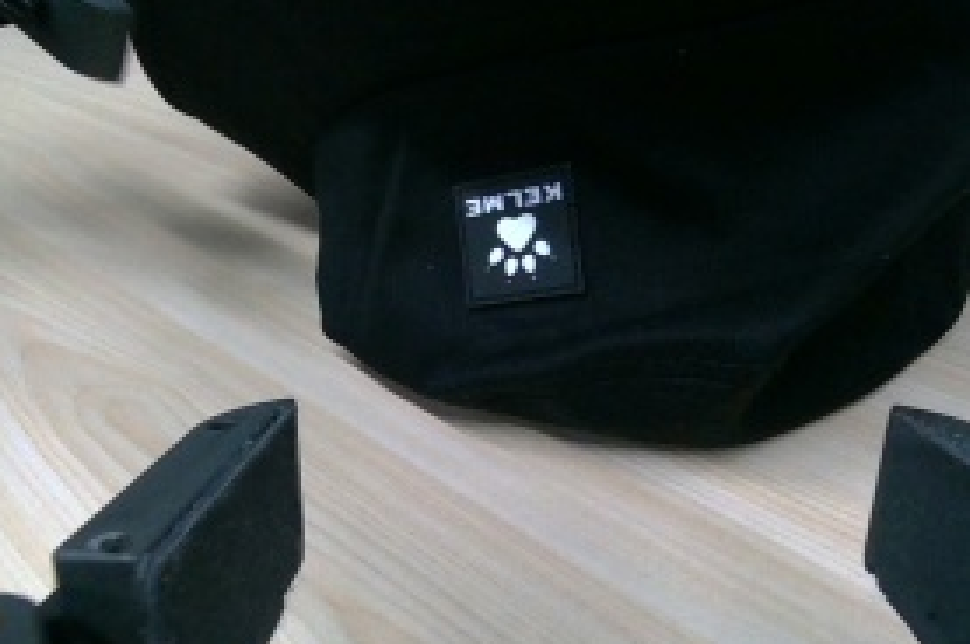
Q: Say the black fabric hat is blown rightward. Does it drift toward the middle or the edge of the image?
A: the edge
Q: Suppose the black fabric hat gets flicked horizontally so it crosses the whole picture before leaving. Does it go left or right?
A: left
